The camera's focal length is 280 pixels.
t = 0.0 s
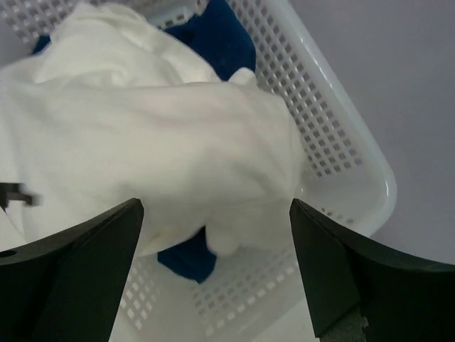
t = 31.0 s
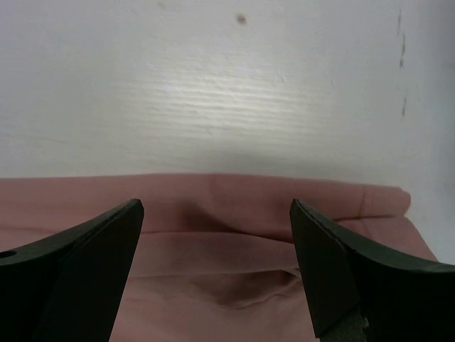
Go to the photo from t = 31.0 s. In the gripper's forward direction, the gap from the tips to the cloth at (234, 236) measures 1.0 cm.
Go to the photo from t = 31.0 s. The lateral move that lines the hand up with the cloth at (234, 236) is 1.1 cm right.
